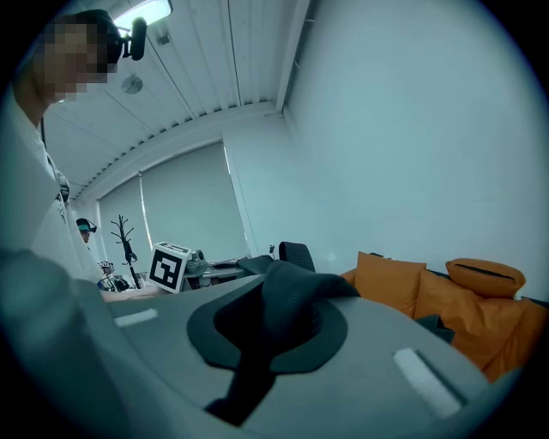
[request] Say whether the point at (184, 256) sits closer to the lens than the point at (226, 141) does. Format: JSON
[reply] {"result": true}
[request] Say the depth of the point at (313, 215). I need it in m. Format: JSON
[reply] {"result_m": 1.87}
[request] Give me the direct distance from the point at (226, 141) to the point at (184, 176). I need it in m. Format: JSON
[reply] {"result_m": 0.93}
